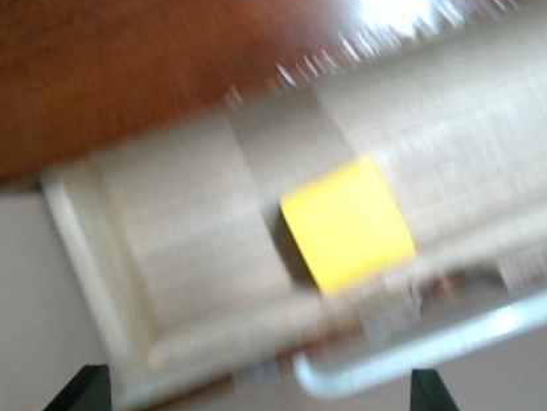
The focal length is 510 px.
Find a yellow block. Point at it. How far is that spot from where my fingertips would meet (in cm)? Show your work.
Where the fingertips would meet: at (265, 381), depth ≈ 16.4 cm
Yellow block: at (346, 225), depth ≈ 27.1 cm
Ahead = object depth − fingertip depth = 27.1 − 16.4 = 10.7 cm
Right of the fingertips ≈ 3.6 cm
Down from the fingertips ≈ -4.4 cm
Distance = √(ahead² + right² + down²) = √(10.7² + 3.6² + (-4.4)²) = 12.1 cm
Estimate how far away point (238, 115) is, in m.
0.292
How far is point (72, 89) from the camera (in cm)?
21.4
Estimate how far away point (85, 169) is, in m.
0.268
